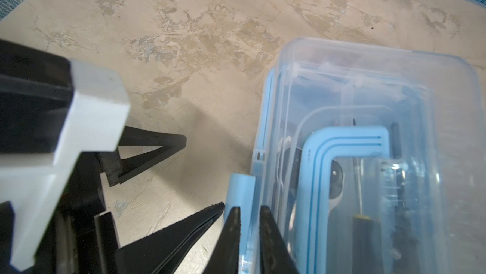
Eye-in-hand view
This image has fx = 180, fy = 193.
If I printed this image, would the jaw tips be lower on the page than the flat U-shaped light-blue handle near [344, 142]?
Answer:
yes
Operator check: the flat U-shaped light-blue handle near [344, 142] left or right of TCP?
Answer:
right
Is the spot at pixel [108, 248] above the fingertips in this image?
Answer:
no
